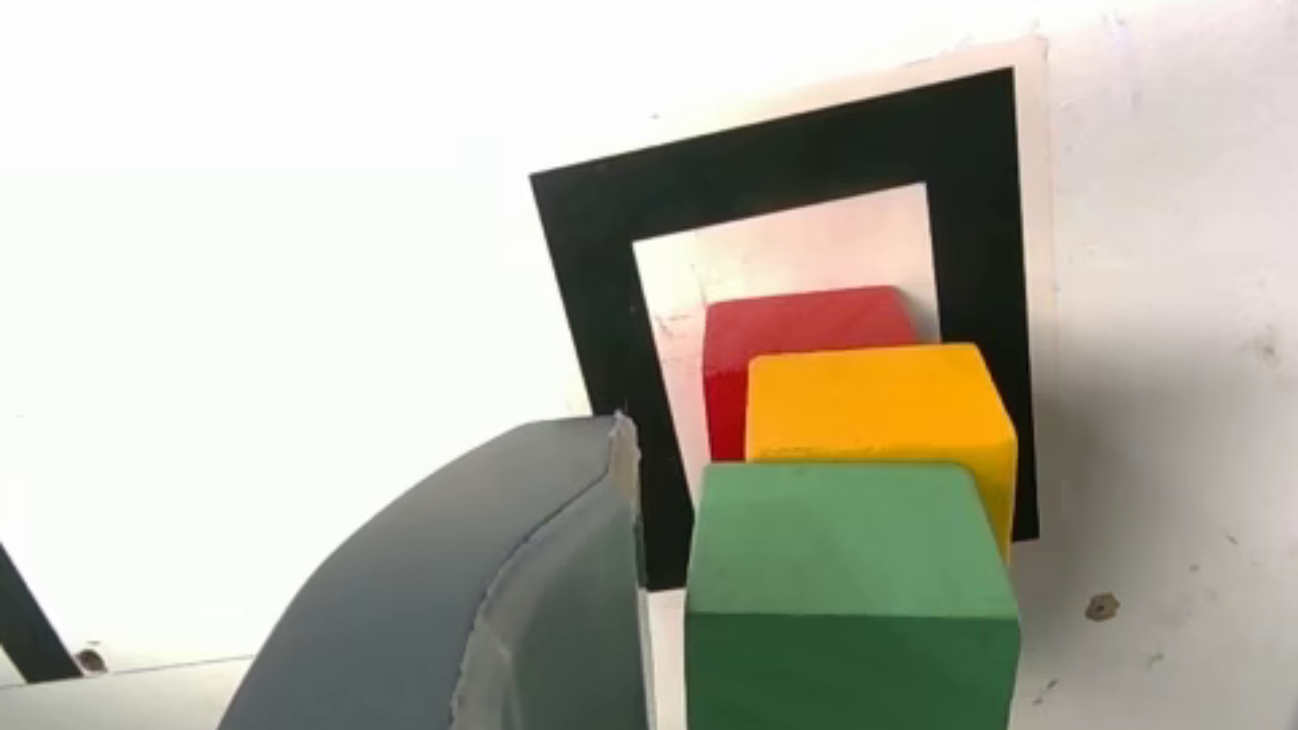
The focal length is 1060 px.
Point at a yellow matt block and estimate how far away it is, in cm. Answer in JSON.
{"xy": [873, 402], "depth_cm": 17.1}
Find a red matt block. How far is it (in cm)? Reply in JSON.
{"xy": [836, 319], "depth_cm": 21.2}
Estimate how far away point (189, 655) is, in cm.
29.7
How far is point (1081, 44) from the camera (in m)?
0.197
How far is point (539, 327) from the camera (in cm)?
23.7
